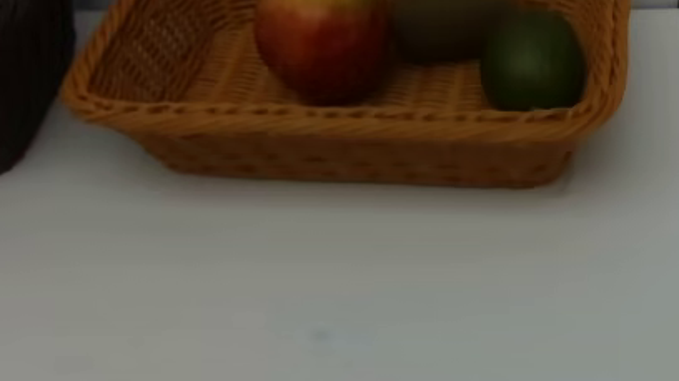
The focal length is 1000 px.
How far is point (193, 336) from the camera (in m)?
0.500
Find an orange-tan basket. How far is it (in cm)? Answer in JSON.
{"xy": [348, 147], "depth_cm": 53.2}
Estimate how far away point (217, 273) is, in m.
0.530
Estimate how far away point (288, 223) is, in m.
0.554
